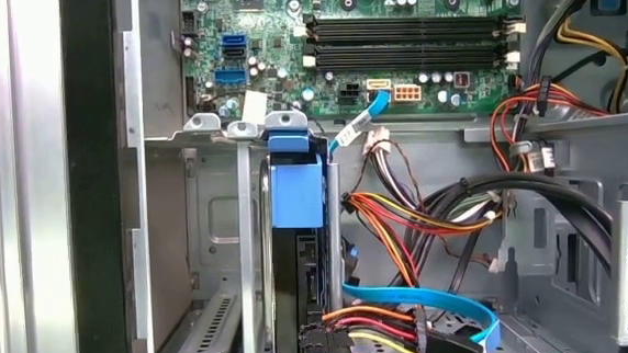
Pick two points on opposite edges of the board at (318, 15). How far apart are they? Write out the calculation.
Actual span ≈ 24.4 cm
Edges: (183, 15), (518, 15)
Span in pixels = 518 − 183 = 335 px
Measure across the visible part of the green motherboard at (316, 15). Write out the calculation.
Actual span ≈ 24.5 cm
Edges: (182, 15), (518, 15)
Span in pixels = 518 − 182 = 336 px
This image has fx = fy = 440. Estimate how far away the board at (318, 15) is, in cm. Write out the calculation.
Depth = focal length × actual span ÷ span in pixels = 440 × 24.4 ÷ 335 = 32.0 cm
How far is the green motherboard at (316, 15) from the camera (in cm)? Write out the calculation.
Depth = focal length × actual span ÷ span in pixels = 440 × 24.5 ÷ 336 = 32.1 cm
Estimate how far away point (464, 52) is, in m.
0.313
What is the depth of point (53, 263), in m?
0.345
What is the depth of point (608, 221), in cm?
21.6
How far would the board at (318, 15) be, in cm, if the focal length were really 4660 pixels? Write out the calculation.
Depth = focal length × actual span ÷ span in pixels = 4660 × 24.4 ÷ 335 = 339.4 cm
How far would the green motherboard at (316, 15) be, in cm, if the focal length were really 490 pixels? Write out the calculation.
Depth = focal length × actual span ÷ span in pixels = 490 × 24.5 ÷ 336 = 35.7 cm
